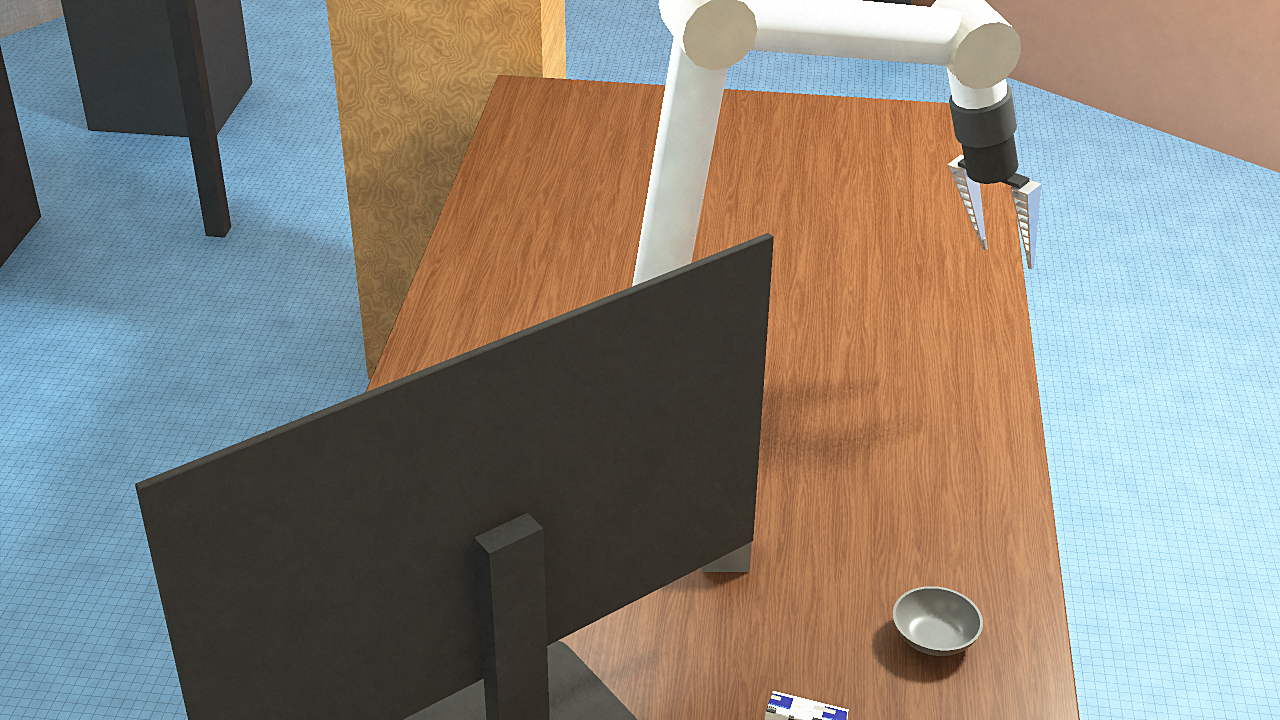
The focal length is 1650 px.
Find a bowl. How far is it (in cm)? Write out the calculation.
Position in the image: (937, 620)
Edge pixels: (894, 621), (982, 621)
Size in pixels = 982 - 894 = 88 px
Physical size: about 9.1 cm
Depth = focal length * physical size / size in pixels = 1650 * 9.1 / 88 = 170.6 cm
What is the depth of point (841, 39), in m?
1.71
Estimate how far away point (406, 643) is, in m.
1.44
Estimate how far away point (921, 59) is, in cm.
175.9
